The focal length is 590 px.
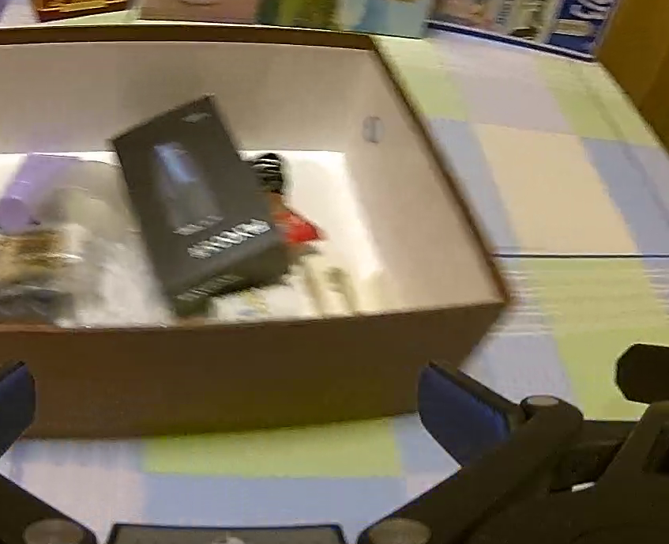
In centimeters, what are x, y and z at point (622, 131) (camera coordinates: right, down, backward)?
(36.0, -16.1, -64.9)

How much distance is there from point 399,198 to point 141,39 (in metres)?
0.21

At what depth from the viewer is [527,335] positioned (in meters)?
0.42

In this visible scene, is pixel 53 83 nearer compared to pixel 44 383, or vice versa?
pixel 44 383

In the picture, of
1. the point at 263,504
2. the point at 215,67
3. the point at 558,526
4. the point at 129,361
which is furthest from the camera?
the point at 215,67

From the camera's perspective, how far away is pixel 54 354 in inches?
8.67

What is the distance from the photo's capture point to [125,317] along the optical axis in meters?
0.33

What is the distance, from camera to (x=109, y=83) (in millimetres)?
383

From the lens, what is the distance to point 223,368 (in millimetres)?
258

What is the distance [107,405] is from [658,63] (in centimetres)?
105.5

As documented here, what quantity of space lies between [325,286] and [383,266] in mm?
65

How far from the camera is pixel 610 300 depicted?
46.6 cm

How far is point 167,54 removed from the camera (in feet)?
1.24

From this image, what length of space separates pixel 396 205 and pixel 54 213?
228 millimetres

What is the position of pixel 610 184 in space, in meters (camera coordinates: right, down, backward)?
(0.296, -0.085, -0.573)

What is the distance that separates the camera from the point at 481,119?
587 millimetres

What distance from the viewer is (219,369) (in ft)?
0.84

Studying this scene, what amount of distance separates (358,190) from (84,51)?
0.764 ft

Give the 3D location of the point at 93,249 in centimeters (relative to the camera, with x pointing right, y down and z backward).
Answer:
(-15.0, -1.3, -34.6)

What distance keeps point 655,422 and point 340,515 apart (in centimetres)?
25.1

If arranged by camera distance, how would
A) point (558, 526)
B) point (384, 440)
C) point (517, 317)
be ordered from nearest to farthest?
point (558, 526) < point (384, 440) < point (517, 317)

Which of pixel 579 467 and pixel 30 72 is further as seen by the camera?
pixel 30 72

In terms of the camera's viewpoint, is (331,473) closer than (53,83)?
Yes
